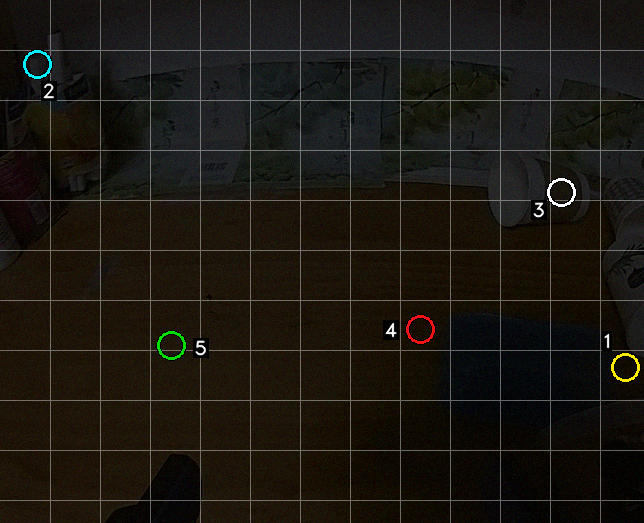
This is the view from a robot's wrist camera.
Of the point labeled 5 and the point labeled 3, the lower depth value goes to the point labeled 5.
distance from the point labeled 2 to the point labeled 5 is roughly 13.2 in
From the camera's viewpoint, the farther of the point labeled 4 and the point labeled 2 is the point labeled 2.
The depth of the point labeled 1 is 11.3 in.
